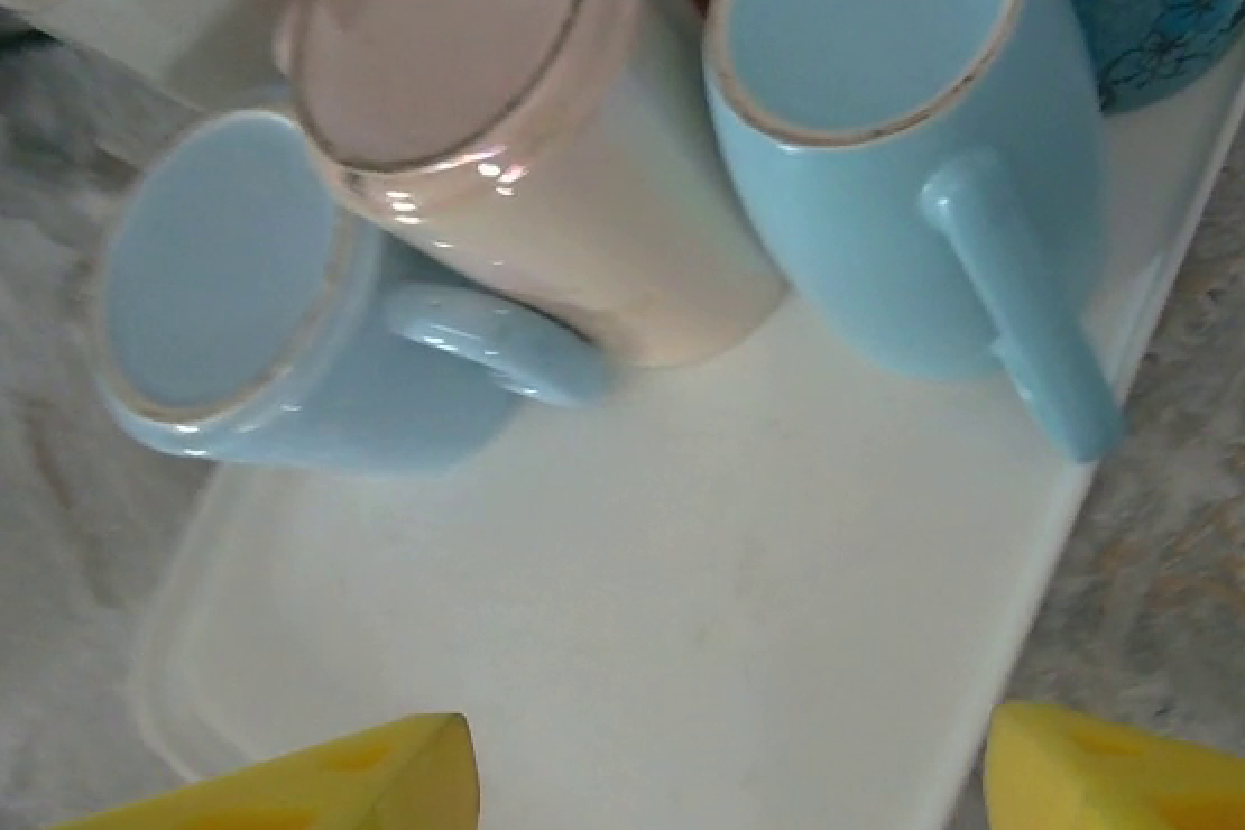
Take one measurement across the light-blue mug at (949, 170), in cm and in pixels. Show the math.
Physical size ≈ 7.6 cm
Edges: (733, 183), (1103, 162)
Size in pixels = √((1103 − 733)² + (183 − 162)²) = 371 px
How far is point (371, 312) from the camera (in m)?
0.213
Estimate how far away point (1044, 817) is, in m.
0.078
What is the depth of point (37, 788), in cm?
33.3
